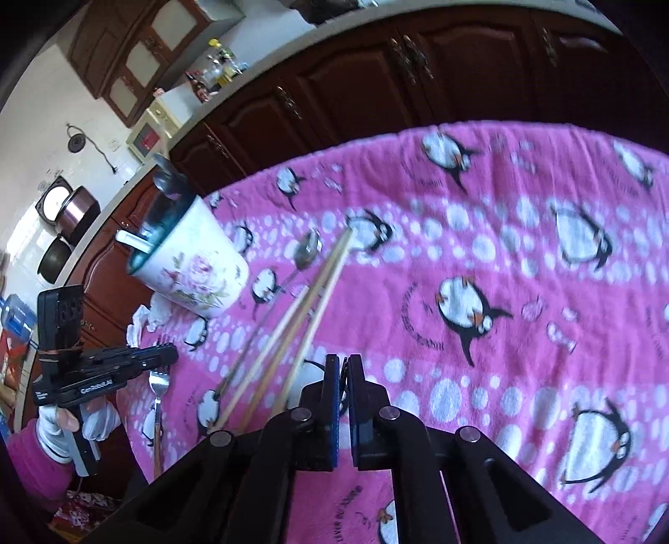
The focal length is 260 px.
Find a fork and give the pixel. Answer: column 158, row 401
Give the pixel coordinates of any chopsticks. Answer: column 292, row 330
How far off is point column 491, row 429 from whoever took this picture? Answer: 10.5 centimeters.
